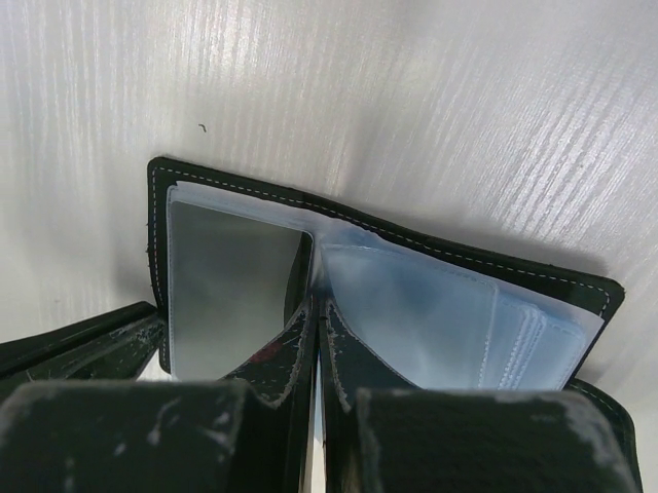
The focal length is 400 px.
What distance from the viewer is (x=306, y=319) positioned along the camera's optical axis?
0.115m

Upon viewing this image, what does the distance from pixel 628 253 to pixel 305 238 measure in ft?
0.311

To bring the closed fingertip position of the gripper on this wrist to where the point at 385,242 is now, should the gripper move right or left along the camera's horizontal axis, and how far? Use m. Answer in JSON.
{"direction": "right", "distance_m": 0.021}

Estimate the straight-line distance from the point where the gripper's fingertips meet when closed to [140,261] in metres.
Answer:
0.076

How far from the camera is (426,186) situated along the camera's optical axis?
119 mm

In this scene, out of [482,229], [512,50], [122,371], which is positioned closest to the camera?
[512,50]

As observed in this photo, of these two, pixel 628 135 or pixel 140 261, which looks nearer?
pixel 628 135

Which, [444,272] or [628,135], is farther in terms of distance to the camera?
[444,272]

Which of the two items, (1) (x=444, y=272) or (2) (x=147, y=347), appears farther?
(2) (x=147, y=347)

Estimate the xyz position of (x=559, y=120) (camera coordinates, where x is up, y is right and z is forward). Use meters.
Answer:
(0.033, 0.060, 0.103)

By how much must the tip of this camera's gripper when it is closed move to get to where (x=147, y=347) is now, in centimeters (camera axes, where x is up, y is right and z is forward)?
(-2.0, -7.1, 1.5)

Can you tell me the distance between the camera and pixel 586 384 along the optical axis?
0.131m

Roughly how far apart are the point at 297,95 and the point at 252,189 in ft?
0.112

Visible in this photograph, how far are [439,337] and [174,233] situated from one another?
3.97 inches

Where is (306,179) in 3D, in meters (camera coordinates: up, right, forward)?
(0.023, -0.007, 0.128)

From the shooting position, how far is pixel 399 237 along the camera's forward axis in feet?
0.414

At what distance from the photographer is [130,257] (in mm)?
164

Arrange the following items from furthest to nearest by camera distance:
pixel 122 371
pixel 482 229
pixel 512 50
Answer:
pixel 122 371 → pixel 482 229 → pixel 512 50

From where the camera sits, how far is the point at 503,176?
11.2cm

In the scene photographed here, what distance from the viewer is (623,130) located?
0.329 ft

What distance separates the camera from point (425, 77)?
0.107 metres

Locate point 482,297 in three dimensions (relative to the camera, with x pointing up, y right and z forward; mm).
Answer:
(-14, 47, 122)

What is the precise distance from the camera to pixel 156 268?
0.159 m

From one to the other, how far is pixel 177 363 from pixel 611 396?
164mm

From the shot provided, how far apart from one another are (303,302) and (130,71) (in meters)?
0.093

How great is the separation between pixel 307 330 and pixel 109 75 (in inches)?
4.13

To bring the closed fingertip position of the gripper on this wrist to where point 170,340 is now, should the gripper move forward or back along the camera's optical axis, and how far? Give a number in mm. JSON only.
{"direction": "forward", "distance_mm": 22}
